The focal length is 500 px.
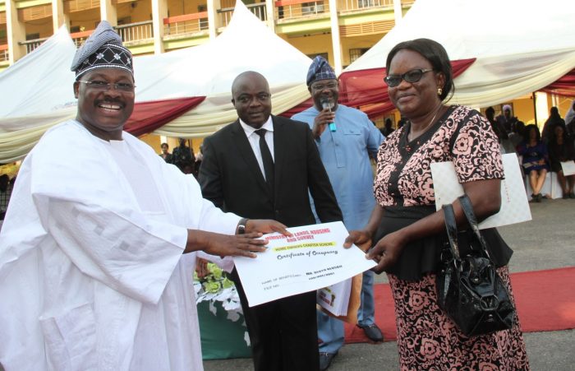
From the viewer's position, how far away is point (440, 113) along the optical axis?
6.63 ft

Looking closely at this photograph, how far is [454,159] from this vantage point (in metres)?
1.85

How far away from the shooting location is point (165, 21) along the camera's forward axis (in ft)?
84.7

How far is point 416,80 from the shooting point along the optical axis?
2.02m

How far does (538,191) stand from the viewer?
10156mm

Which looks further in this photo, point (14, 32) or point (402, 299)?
point (14, 32)

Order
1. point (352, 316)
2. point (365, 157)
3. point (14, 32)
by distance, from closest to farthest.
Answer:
point (352, 316), point (365, 157), point (14, 32)

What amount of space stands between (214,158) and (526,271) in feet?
13.0

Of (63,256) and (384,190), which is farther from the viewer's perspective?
(384,190)

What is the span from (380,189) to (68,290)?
4.20 feet

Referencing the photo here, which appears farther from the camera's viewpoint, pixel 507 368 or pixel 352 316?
pixel 352 316

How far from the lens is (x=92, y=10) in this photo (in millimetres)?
29562

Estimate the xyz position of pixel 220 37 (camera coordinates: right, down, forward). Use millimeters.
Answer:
(-1347, -2974, 10086)

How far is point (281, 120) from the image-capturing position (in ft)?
9.57

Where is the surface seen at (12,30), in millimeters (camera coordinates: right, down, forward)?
(-15319, -8610, 27953)

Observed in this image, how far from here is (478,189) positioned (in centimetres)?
181

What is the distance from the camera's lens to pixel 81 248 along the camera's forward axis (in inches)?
66.2

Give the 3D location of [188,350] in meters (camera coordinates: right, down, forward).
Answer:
(-0.38, 0.64, 1.94)

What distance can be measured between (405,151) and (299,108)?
5844 mm

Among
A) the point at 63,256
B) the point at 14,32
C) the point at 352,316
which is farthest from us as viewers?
the point at 14,32

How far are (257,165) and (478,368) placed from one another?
4.86 feet

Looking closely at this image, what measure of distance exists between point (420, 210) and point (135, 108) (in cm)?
719

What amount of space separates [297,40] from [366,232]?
2406 cm
